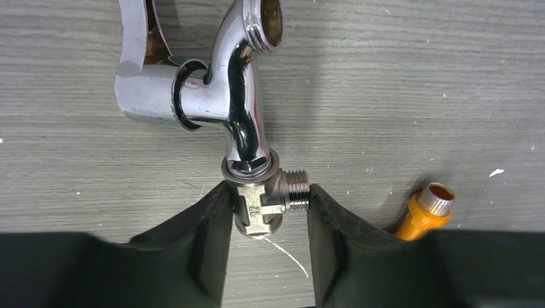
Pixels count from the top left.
Rejecting the object shown higher in the frame, which of the silver fitting @ x=273, y=194 or the silver faucet @ x=184, y=93 would be chosen?
=> the silver fitting
Suppose the image is rotated 180 degrees. Which of the silver fitting @ x=273, y=194 or the silver faucet @ x=184, y=93 would end up nearer the bottom edge?
=> the silver faucet
Suppose each object is pasted where the other one was. Is the silver fitting @ x=273, y=194 now to the right or left of the silver faucet @ x=184, y=93?
=> left
If the silver faucet @ x=184, y=93 and the silver fitting @ x=273, y=194 got mixed up and traded places, where would the silver faucet @ x=184, y=93 sit relative to the silver fitting @ x=273, y=194 afterward, left or right?
=> right
